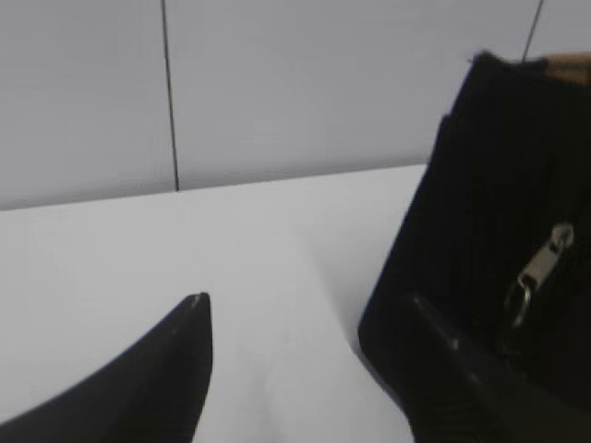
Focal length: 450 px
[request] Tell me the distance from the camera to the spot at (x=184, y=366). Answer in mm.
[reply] Approximately 94 mm.
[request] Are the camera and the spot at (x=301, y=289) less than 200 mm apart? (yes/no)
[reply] No.
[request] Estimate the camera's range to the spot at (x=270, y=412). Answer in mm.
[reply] Approximately 239 mm.
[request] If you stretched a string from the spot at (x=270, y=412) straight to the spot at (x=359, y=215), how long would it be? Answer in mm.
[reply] Approximately 215 mm.
